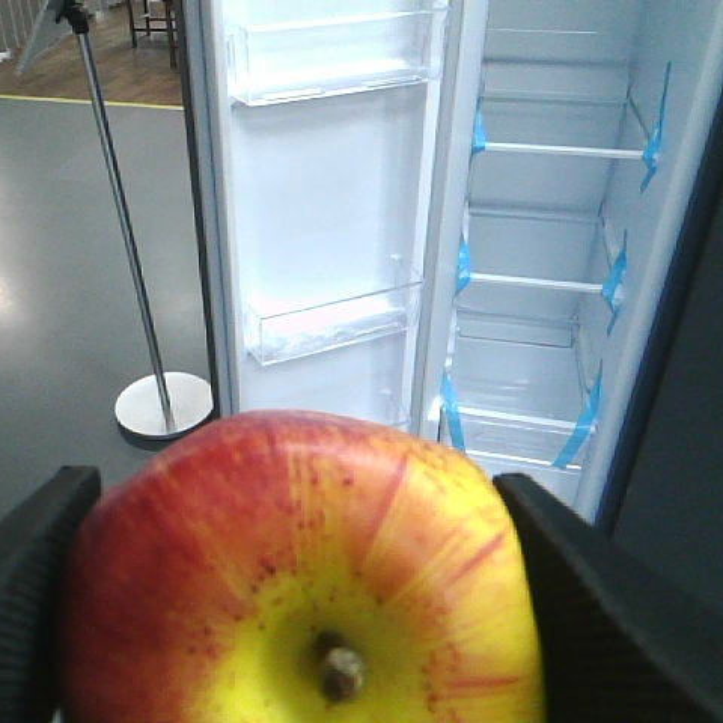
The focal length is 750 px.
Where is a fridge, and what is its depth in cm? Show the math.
Pixel: (446, 187)
Edges: (202, 260), (684, 260)
Size in the image = 684 − 202 = 482 px
True size ≈ 73.8 cm
Distance = focal length × true size ÷ size in the image = 750 × 73.8 ÷ 482 = 114.8 cm
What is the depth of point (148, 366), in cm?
228.6
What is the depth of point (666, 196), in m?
1.153
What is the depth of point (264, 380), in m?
1.176
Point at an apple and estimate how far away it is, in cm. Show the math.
Pixel: (298, 565)
Edges: (68, 567), (523, 567)
Size in the image = 523 − 68 = 455 px
True size ≈ 5.8 cm
Distance = focal length × true size ÷ size in the image = 750 × 5.8 ÷ 455 = 9.6 cm
